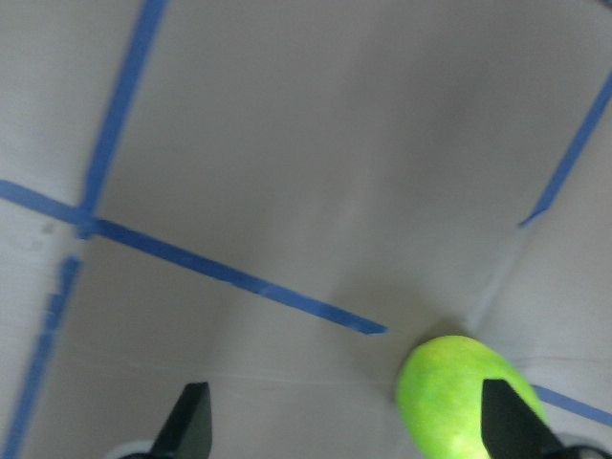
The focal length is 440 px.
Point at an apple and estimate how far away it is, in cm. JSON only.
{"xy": [443, 375], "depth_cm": 25.4}
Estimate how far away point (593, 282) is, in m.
0.300
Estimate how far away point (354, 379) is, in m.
0.289
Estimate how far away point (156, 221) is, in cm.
24.1
